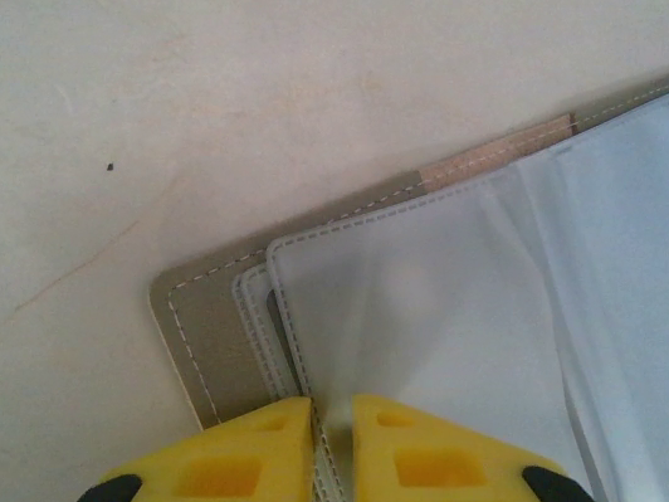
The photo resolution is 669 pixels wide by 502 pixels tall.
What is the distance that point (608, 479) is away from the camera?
119 mm

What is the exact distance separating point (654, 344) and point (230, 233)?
0.346ft

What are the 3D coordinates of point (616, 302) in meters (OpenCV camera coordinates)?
(0.066, 0.012, 0.118)

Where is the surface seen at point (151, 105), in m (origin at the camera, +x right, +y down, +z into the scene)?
(-0.031, -0.025, 0.083)

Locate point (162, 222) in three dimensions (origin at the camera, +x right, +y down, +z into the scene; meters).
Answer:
(-0.030, -0.005, 0.085)

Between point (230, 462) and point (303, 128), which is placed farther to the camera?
point (303, 128)

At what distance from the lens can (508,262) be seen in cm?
10.7

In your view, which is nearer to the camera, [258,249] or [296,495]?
[296,495]

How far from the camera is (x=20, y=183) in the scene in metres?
0.076

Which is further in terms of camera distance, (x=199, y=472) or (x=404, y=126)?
(x=404, y=126)

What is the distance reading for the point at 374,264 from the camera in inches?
3.75

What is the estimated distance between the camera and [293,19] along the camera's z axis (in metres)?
0.091

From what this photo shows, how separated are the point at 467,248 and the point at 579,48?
0.194 feet

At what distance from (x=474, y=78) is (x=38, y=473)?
0.111m

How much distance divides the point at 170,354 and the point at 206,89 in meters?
0.047

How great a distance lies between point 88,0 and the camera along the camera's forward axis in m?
0.078

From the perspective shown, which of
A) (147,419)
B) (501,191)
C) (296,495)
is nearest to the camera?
(296,495)

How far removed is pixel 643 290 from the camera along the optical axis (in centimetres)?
12.1

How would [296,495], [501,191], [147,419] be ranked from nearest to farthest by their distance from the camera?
[296,495]
[147,419]
[501,191]

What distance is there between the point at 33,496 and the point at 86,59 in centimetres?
7.2

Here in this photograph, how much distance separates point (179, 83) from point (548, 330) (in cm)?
9.2

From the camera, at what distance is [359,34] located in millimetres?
96

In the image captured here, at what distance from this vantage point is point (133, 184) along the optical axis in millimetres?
83
